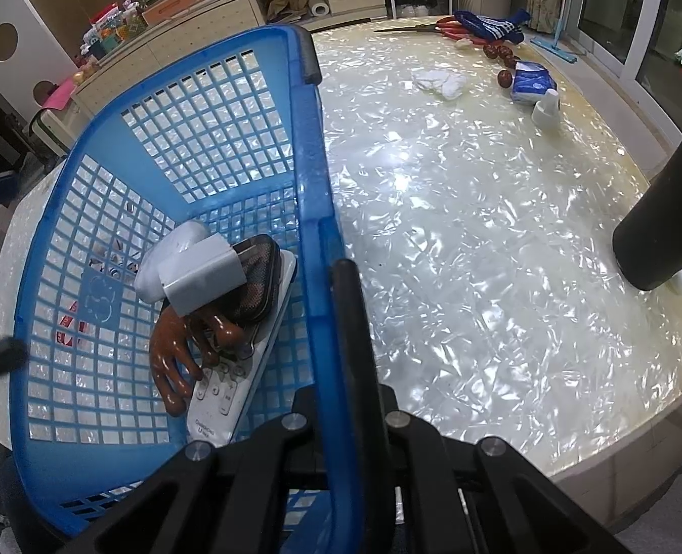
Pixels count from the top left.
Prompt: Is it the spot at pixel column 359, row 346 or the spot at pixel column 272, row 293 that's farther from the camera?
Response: spot at pixel column 272, row 293

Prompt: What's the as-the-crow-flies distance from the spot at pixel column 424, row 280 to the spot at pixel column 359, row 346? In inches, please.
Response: 5.9

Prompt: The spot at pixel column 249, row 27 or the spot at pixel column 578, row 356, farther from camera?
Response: spot at pixel column 249, row 27

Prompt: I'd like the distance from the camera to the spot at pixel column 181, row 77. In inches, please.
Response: 6.7

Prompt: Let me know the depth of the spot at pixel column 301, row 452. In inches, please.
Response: 2.8

